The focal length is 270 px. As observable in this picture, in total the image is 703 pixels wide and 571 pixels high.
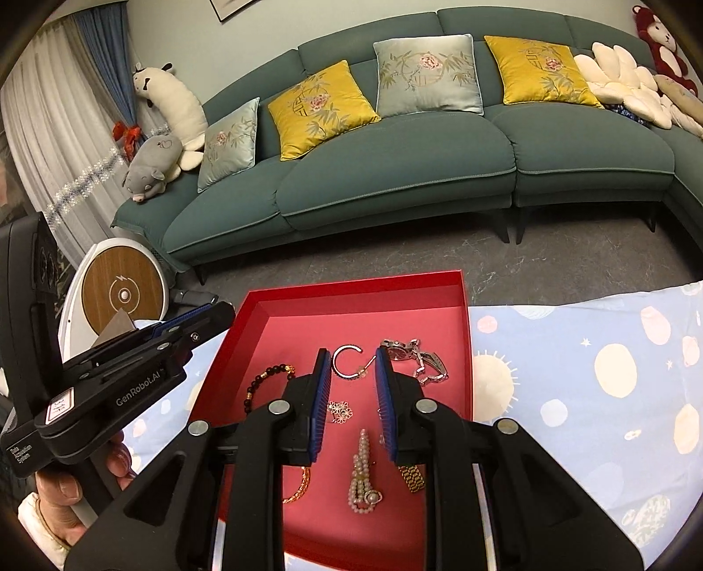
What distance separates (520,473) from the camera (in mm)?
43

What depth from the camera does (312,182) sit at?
0.746 m

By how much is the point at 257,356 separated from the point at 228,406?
0.231ft

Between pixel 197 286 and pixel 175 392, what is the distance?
1.210m

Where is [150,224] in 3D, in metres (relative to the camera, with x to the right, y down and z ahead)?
(-0.964, -0.292, 1.008)

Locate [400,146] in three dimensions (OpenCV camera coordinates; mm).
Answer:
(134, -383, 673)

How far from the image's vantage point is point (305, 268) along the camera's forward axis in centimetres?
108.3

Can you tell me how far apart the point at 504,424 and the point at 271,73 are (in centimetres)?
156.3

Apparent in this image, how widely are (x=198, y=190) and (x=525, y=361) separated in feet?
4.902

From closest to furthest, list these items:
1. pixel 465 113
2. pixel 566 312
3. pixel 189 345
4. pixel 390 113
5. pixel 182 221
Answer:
pixel 189 345 < pixel 566 312 < pixel 465 113 < pixel 390 113 < pixel 182 221

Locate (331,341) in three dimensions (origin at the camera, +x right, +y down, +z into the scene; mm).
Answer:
(-21, 59, 278)

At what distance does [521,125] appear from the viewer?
21.83 inches

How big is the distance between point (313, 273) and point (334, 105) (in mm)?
678

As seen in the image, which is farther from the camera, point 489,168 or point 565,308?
point 489,168

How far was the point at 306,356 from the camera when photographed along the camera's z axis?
0.275 m

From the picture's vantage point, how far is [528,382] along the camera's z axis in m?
0.175

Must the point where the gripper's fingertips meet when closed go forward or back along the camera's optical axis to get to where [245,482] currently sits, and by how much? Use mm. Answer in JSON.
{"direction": "back", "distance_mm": 84}

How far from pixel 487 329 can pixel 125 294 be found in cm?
131.0

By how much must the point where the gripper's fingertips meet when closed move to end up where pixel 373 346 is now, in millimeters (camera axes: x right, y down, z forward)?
(20, 23, 127)

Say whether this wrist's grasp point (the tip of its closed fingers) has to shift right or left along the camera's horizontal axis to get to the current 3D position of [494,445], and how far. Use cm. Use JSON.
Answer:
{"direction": "right", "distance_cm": 3.9}

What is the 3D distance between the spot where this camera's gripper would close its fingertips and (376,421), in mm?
109

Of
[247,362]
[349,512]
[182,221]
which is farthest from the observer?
[182,221]

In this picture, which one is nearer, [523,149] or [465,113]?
[523,149]

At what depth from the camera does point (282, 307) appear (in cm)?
31.5

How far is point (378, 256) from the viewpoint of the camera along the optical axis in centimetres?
98.1

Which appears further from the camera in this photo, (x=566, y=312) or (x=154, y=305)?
(x=154, y=305)

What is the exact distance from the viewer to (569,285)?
59.9cm
